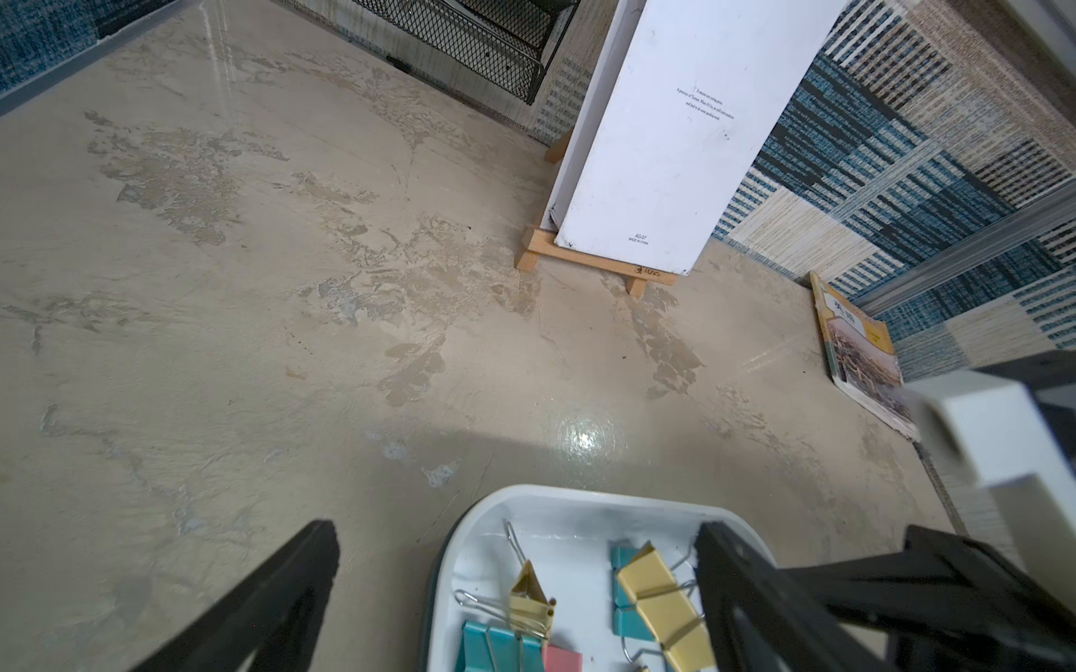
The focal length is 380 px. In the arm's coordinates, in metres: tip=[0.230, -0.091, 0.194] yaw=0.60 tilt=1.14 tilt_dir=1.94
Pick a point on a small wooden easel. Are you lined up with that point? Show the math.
Small wooden easel: pixel (539, 243)
Spot straight below the gripper: (390, 580)
Gap right in the image ~ 0.081 m
Gap up in the image ~ 0.253 m
Image right, in the arm's axes = (cos(yaw), sin(yaw)) = (cos(0.60), sin(0.60)) = (0.825, 0.565)
Image up, in the arm's axes = (-sin(yaw), cos(yaw)) = (-0.565, 0.825)
Move = gap right * image right + gap up * image up = 0.081 * (0.825, 0.565) + 0.253 * (-0.565, 0.825) = (-0.076, 0.254) m
Goal = tip + move = (0.230, -0.091) + (-0.076, 0.254) = (0.154, 0.163) m
Distance to move = sqrt((-0.076)**2 + 0.254**2) = 0.265 m
Lined up (within 0.02 m)? 0.265 >= 0.02, so no
